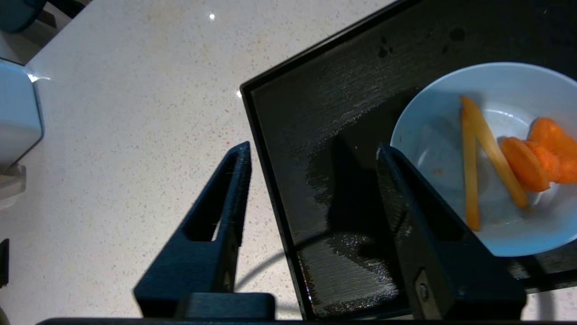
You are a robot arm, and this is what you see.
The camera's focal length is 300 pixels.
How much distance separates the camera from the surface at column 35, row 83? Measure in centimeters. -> Approximately 51.3 cm
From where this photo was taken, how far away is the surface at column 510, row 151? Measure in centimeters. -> Approximately 20.0 cm
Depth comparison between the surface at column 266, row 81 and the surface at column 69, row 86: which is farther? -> The surface at column 69, row 86
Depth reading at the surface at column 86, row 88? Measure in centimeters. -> Approximately 45.6 cm
